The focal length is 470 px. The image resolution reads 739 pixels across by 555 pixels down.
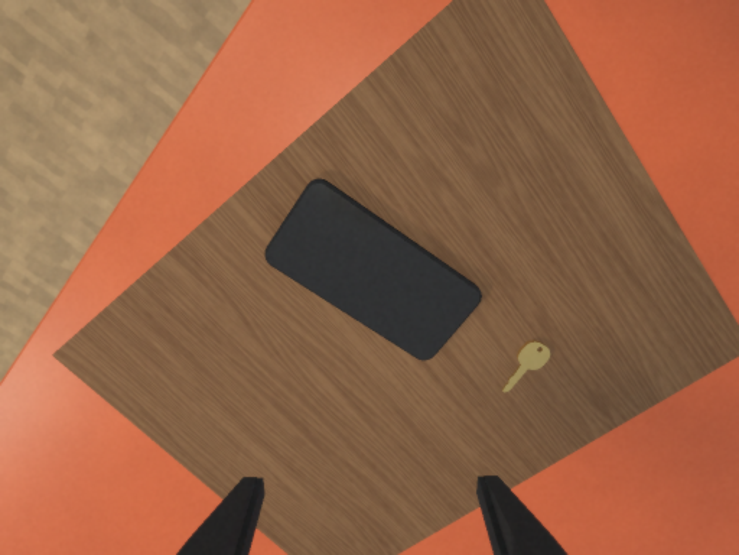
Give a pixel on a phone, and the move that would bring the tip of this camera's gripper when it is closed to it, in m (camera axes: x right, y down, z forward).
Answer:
(371, 270), offset (0.001, -0.066, 0.177)

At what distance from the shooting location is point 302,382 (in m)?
0.360

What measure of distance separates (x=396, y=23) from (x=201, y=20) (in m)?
0.940

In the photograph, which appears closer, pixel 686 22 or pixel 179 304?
pixel 686 22

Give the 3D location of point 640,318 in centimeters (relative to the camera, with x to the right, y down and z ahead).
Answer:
(19.4, 3.0, 34.0)

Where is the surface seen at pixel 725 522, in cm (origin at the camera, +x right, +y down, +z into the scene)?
(30.7, 21.1, 40.8)

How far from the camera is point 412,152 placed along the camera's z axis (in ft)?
0.985

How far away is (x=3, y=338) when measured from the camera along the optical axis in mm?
1306

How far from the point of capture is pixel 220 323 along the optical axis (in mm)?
343

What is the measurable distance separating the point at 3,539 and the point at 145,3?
1029 millimetres

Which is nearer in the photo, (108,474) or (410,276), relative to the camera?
(410,276)

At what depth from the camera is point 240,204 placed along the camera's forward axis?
0.312 metres

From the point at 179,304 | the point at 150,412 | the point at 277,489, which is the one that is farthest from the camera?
the point at 277,489

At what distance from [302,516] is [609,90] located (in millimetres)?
397

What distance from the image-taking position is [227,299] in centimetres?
33.6

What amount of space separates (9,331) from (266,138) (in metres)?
1.380

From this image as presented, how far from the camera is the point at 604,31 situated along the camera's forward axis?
0.906 feet

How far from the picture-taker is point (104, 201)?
1.171m

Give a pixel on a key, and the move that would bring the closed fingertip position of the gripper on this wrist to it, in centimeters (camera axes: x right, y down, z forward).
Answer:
(528,362), offset (11.7, 0.0, 20.7)
